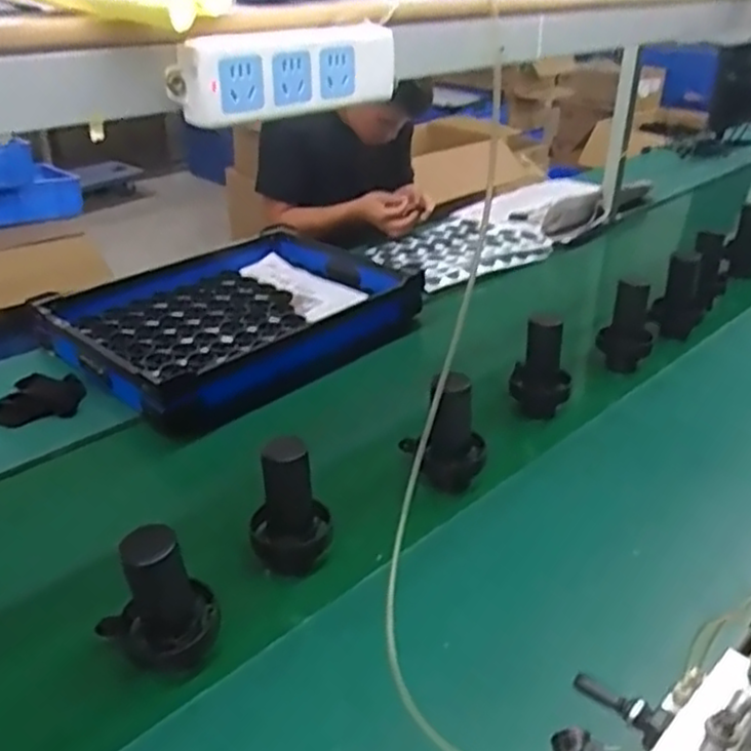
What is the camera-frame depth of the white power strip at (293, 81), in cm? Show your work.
Edges: (164, 84), (394, 64)
Actual size across the line of sight: about 16.4 cm
Apparent size = sqrt((394 - 164)^2 + (84 - 64)^2) = 231 px
Focal length: about 720 px
Distance = focal length * actual size / apparent size = 720 * 16.4 / 231 = 51.1 cm
